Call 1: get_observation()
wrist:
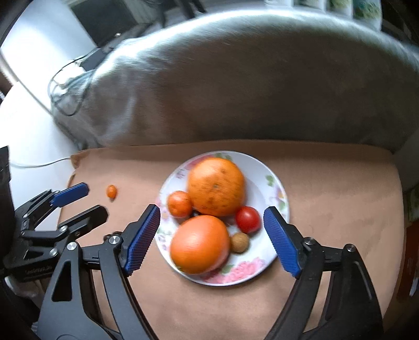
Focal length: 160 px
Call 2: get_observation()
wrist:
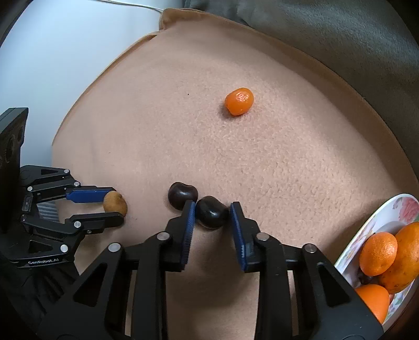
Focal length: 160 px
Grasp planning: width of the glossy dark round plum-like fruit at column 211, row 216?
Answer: Roughly 27mm
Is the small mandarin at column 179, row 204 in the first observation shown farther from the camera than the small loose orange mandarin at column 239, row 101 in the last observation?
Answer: Yes
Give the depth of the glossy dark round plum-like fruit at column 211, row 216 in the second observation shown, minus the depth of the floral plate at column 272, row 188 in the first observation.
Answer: -73mm
